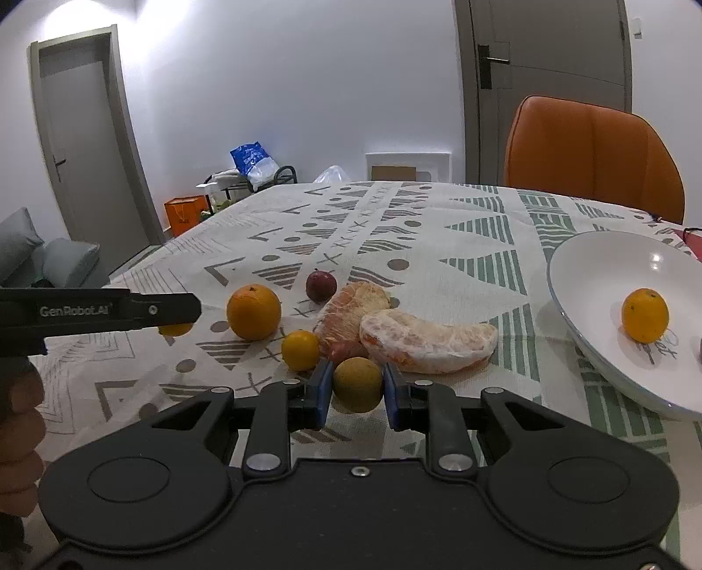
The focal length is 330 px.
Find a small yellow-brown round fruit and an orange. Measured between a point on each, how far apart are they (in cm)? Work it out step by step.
Small yellow-brown round fruit: pixel (356, 376), depth ≈ 12.2 cm
Orange: pixel (252, 305), depth ≈ 21.9 cm
Difference across the image ≈ 7.7 cm
Depth difference = 21.9 - 12.2 = 9.7 cm
Straight-line distance = sqrt(difference across the image^2 + depth difference^2) = sqrt(7.7^2 + 9.7^2) = 12.4 cm
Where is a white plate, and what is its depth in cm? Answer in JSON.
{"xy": [593, 270], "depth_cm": 22.1}
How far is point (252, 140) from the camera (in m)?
1.885
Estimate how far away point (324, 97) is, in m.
1.584
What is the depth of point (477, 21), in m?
1.090
